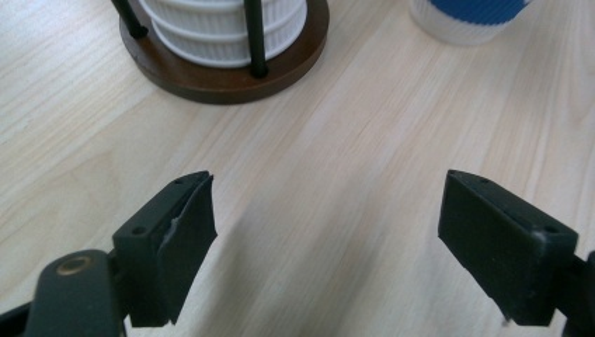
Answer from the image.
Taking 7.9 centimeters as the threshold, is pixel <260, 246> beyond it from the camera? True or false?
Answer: true
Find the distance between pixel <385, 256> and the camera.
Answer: ~12.5 centimeters
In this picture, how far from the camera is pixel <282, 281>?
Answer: ~11.9 centimeters
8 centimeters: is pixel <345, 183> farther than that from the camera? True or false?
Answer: true
